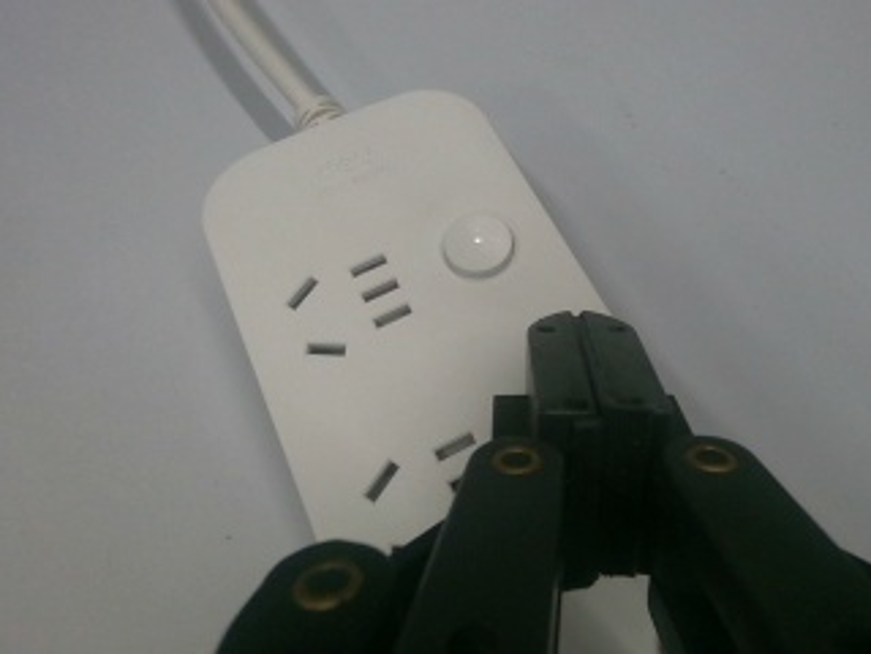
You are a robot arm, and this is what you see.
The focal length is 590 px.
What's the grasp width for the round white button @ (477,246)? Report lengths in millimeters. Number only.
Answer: 15
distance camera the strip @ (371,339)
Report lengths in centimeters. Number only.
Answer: 12
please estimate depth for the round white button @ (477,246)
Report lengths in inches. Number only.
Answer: 5
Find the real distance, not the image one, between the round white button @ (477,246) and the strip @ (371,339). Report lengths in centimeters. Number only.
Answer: 3
